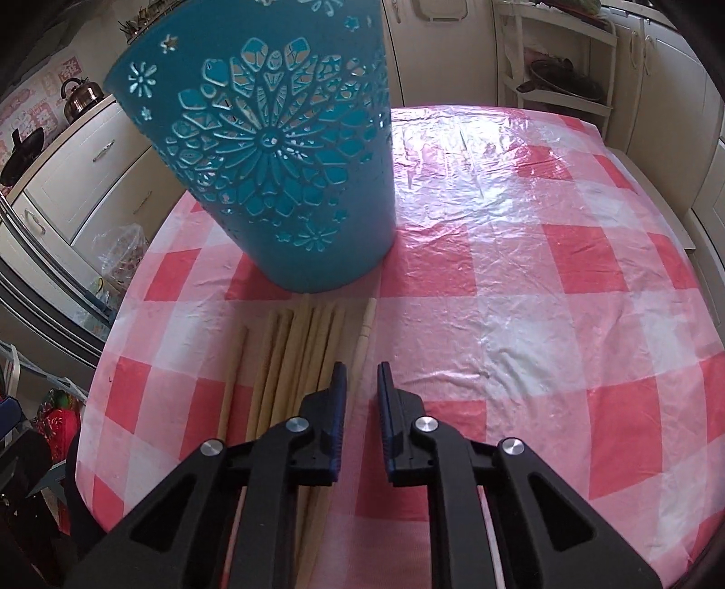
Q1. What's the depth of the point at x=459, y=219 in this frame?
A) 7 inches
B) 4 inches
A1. A)

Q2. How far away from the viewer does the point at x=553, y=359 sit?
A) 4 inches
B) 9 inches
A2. A)

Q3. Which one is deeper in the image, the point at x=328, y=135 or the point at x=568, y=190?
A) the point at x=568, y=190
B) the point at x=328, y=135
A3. A)

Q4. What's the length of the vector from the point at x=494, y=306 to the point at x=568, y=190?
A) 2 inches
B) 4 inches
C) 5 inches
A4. C)

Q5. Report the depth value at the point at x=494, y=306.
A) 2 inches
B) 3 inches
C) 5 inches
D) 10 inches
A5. C)

